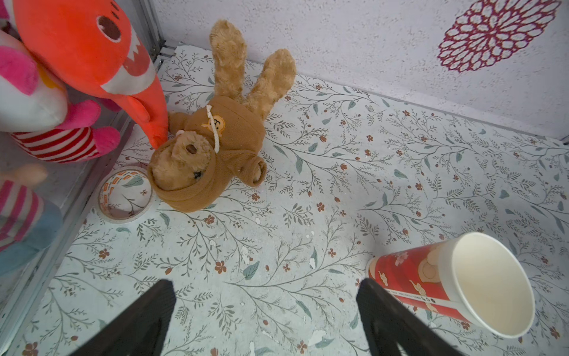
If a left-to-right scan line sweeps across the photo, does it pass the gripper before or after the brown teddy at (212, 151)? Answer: After
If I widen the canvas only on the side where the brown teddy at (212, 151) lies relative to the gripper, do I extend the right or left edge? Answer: Left
